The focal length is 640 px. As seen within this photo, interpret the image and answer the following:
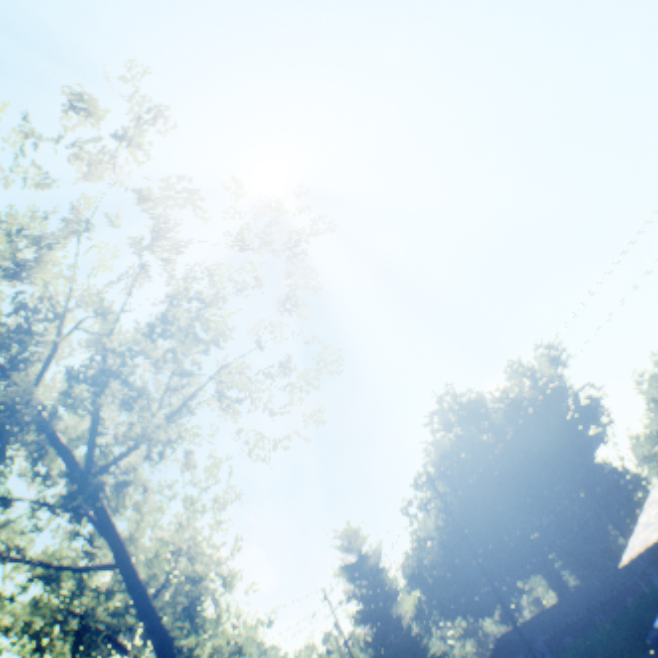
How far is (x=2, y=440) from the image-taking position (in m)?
18.6

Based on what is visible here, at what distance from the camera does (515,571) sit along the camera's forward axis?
227 feet

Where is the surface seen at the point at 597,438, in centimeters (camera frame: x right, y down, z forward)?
(3159, 1243, 7405)

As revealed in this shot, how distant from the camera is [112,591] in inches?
875

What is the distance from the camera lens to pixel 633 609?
48.0 metres

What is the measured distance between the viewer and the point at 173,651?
1881cm

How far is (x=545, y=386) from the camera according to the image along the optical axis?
75.0m

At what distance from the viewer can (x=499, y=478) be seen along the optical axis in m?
74.5

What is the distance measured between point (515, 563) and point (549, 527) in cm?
902

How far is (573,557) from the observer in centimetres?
7943

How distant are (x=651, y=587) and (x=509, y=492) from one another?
78.3ft

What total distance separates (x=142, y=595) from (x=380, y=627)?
2208 inches

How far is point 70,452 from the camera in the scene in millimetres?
19442

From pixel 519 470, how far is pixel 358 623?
2349 centimetres

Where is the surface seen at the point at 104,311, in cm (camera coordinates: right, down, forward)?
(-587, -58, 1737)

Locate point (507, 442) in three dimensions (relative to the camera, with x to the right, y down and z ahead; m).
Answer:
(21.36, 12.95, 75.50)

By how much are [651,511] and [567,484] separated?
37653mm

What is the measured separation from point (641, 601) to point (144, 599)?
4343 cm
